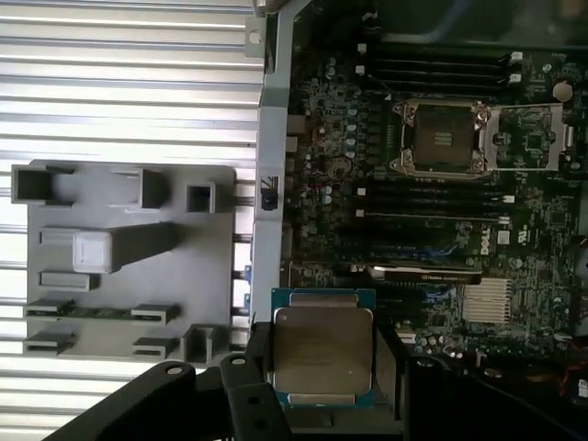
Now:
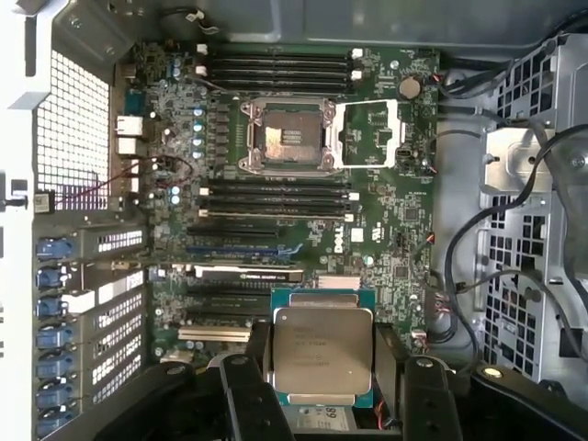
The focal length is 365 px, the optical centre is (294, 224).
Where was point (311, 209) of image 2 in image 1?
[462, 210]
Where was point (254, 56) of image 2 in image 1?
[407, 57]
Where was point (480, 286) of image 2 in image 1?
out of view
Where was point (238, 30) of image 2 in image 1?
[397, 31]
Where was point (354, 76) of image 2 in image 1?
[513, 79]
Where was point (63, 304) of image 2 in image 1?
hidden
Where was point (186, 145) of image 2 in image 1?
[337, 145]
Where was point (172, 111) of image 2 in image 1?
[322, 110]
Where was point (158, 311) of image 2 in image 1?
hidden
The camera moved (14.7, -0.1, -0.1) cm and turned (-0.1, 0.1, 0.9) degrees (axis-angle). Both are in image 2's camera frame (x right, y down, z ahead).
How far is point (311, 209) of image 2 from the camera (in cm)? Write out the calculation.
Match in image 1: (462, 210)
Lens distortion: small
With the camera's turn undone = (462, 210) rotated by (0.1, -0.1, -0.9) degrees = (461, 207)
Shift in x = 461 - 311 = 150 px
Pixels from centre = 461 - 294 = 167 px
Depth = (focal length * move right - pixels from centre * move ahead) / shift = (365 * 14.7 - 167 * (-0.1)) / 150 = (5365.5 - (-16.7)) / 150 = 5382.2 / 150 = 35.9 cm
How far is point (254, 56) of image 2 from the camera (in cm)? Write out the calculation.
Match in image 1: (407, 57)
Lens distortion: small
With the camera's turn undone = (407, 57) rotated by (0.1, -0.1, -0.9) degrees = (404, 55)
Shift in x = 404 - 254 = 150 px
Pixels from centre = 404 - 294 = 110 px
Depth = (focal length * move right - pixels from centre * move ahead) / shift = (365 * 14.7 - 110 * (-0.1)) / 150 = (5365.5 - (-11)) / 150 = 5376.5 / 150 = 35.8 cm
